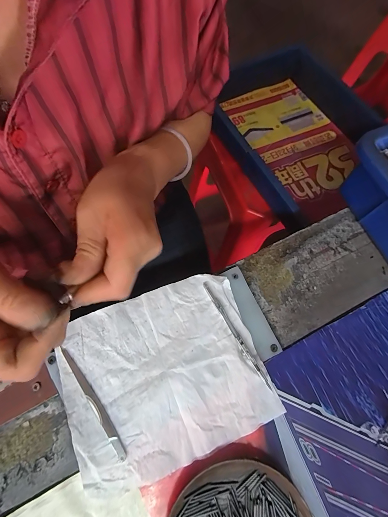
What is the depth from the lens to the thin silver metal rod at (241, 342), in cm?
24.4
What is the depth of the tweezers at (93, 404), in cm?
22.1
